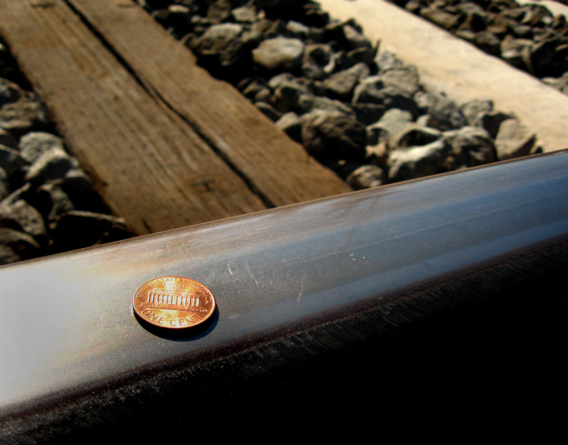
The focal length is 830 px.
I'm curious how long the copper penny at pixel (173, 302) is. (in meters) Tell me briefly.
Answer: Approximately 0.019 m.
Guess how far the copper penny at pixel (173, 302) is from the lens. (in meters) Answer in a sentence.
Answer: The copper penny at pixel (173, 302) sits about 0.192 m away.
